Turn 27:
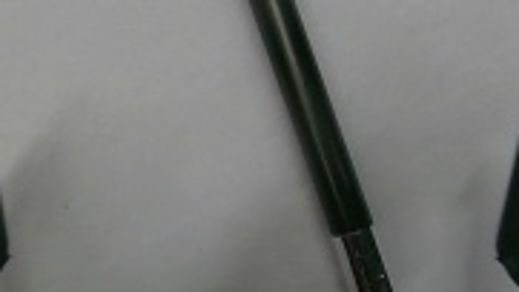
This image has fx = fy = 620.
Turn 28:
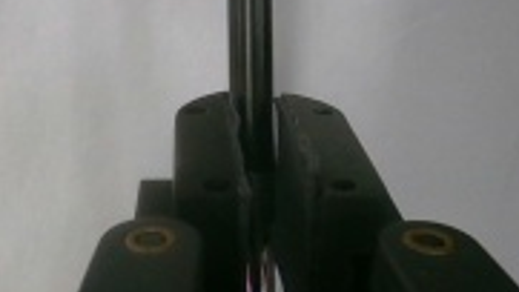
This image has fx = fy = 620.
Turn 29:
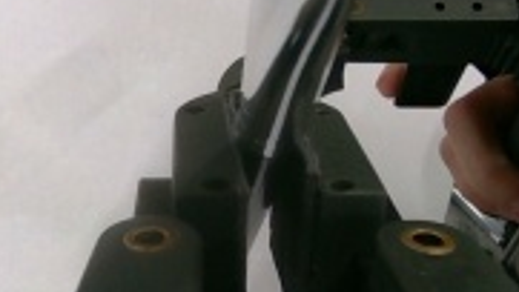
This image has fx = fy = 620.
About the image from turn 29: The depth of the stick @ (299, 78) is 0.089 metres.
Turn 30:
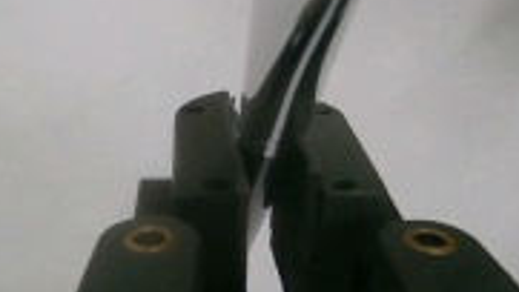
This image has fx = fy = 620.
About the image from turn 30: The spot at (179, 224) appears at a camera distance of 0.082 metres.
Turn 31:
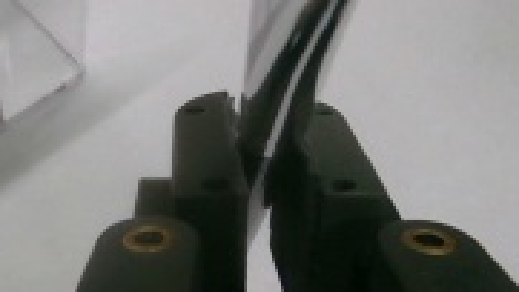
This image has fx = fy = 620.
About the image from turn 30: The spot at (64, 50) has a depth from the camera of 0.227 metres.
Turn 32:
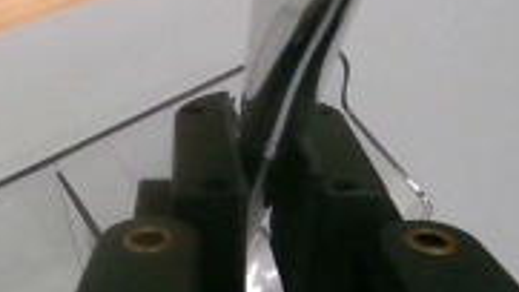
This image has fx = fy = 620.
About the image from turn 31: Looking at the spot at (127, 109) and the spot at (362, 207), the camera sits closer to the spot at (362, 207).
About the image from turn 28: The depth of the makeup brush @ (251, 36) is 0.111 metres.
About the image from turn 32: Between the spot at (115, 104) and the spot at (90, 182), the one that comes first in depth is the spot at (90, 182).
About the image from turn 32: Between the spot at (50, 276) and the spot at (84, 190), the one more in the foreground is the spot at (84, 190).
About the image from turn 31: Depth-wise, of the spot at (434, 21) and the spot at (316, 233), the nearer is the spot at (316, 233).
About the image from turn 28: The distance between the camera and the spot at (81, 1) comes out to 0.153 metres.
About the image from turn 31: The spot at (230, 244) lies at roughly 0.087 metres from the camera.
